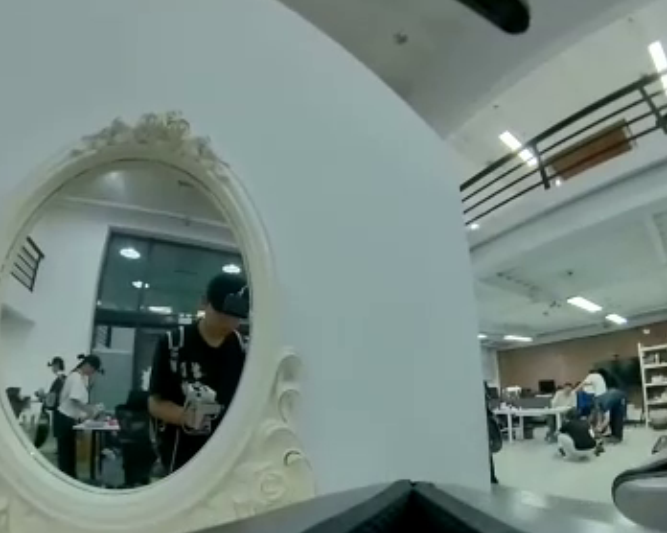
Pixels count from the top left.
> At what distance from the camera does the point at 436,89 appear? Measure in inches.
162.9 in.
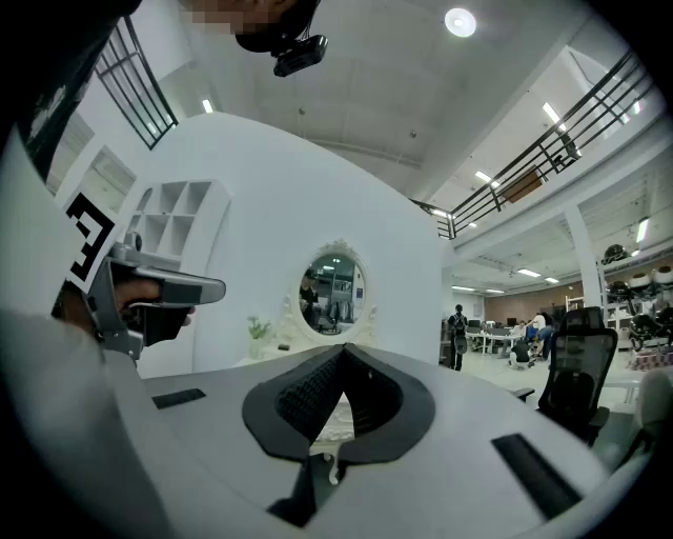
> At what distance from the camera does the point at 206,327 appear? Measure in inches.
34.5 in.
